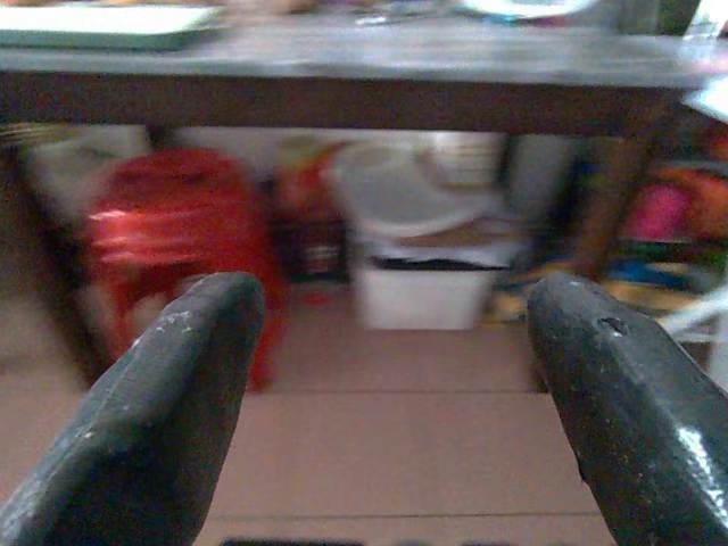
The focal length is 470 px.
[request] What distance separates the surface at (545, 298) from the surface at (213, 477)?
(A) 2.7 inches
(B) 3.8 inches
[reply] A
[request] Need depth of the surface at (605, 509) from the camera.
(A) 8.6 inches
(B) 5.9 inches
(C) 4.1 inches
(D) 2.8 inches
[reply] D
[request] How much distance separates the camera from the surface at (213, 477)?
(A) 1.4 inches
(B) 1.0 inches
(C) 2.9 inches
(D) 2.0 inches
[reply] C
